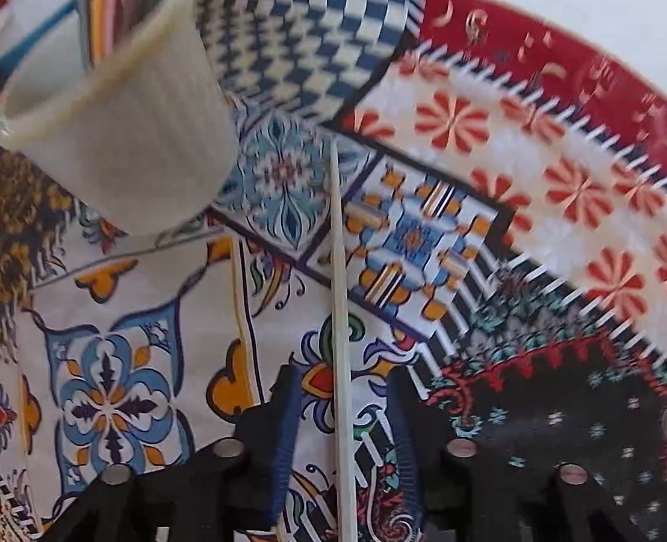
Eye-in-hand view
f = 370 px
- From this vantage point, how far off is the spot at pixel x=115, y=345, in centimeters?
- 14.8 cm.
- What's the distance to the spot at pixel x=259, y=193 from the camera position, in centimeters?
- 16.7 cm.
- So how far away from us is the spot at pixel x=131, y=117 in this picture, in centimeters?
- 10.1 cm.
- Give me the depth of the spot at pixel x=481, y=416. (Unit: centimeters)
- 12.4 cm.
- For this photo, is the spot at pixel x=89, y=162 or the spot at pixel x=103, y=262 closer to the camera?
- The spot at pixel x=89, y=162.
